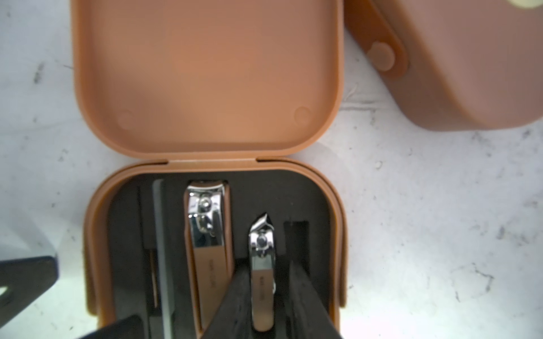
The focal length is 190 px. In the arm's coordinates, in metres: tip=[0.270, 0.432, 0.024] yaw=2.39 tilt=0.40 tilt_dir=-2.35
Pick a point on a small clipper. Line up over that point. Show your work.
Small clipper: pixel (262, 275)
Spot straight below the gripper: (269, 274)
Gap right in the picture ≈ -0.003 m
Gap up in the picture ≈ 0.004 m
Picture right, in the arm's axes = (cos(yaw), sin(yaw)) = (cos(2.39), sin(2.39)) = (-0.731, 0.683)
Picture up, in the arm's axes = (-sin(yaw), cos(yaw)) = (-0.683, -0.731)
Move = gap right * picture right + gap up * picture up = -0.003 * (-0.731, 0.683) + 0.004 * (-0.683, -0.731) = (-0.001, -0.005) m
Goal = tip + move = (0.270, 0.432) + (-0.001, -0.005) = (0.269, 0.427) m
Length of the move = sqrt((-0.001)^2 + (-0.005)^2) = 0.005 m
Already lined up (within 0.02 m)? 0.005 < 0.02, so yes
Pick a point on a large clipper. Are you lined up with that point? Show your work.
Large clipper: pixel (209, 243)
Spot straight below the gripper: (269, 274)
Gap right in the picture ≈ -0.025 m
Gap up in the picture ≈ 0.021 m
Picture right, in the arm's axes = (cos(yaw), sin(yaw)) = (cos(2.39), sin(2.39)) = (-0.731, 0.683)
Picture up, in the arm's axes = (-sin(yaw), cos(yaw)) = (-0.683, -0.731)
Move = gap right * picture right + gap up * picture up = -0.025 * (-0.731, 0.683) + 0.021 * (-0.683, -0.731) = (0.004, -0.032) m
Goal = tip + move = (0.270, 0.432) + (0.004, -0.032) = (0.274, 0.400) m
Length of the move = sqrt(0.004^2 + (-0.032)^2) = 0.032 m
Lined up (within 0.02 m)? 0.032 >= 0.02, so no
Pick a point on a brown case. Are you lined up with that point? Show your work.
Brown case: pixel (205, 73)
Spot straight below the gripper: (269, 274)
Gap right in the picture ≈ -0.030 m
Gap up in the picture ≈ 0.089 m
Picture right, in the arm's axes = (cos(yaw), sin(yaw)) = (cos(2.39), sin(2.39)) = (-0.731, 0.683)
Picture up, in the arm's axes = (-sin(yaw), cos(yaw)) = (-0.683, -0.731)
Move = gap right * picture right + gap up * picture up = -0.030 * (-0.731, 0.683) + 0.089 * (-0.683, -0.731) = (-0.039, -0.086) m
Goal = tip + move = (0.270, 0.432) + (-0.039, -0.086) = (0.231, 0.346) m
Length of the move = sqrt((-0.039)^2 + (-0.086)^2) = 0.094 m
Lined up (within 0.02 m)? 0.094 >= 0.02, so no
